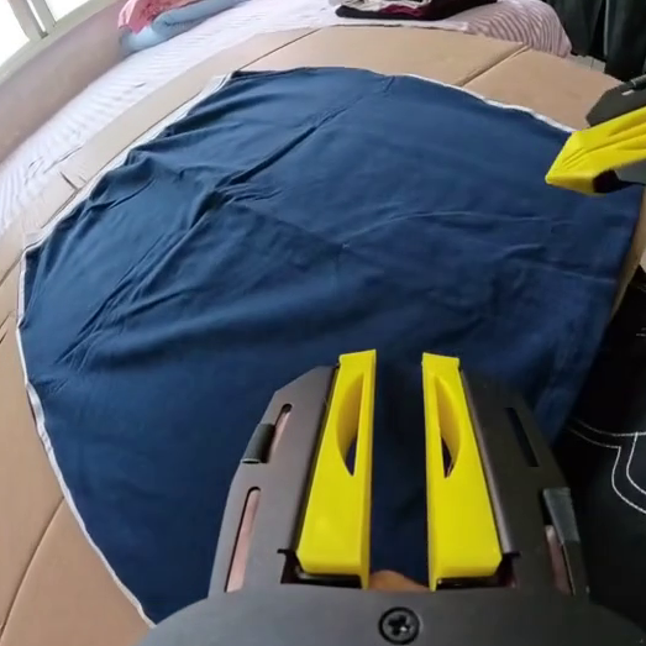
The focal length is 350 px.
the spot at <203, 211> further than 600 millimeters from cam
No.
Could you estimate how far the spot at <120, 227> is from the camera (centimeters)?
50.1 centimeters.
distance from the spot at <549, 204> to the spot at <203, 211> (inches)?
16.2 inches.
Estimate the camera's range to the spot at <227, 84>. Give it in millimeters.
691 millimeters.
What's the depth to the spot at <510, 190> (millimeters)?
331 millimeters.
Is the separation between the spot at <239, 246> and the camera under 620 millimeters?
Yes.
